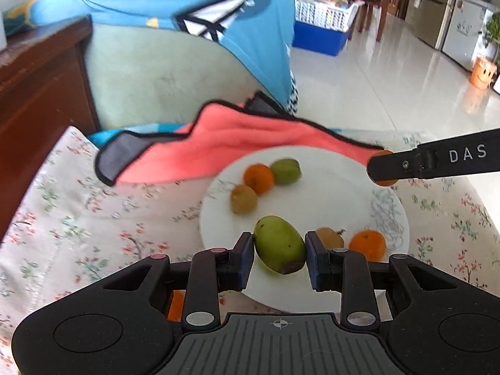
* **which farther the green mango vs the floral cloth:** The floral cloth.
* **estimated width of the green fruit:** 30 mm.
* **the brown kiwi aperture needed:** 26 mm.
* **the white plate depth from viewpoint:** 310 mm.
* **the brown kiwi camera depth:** 256 mm.
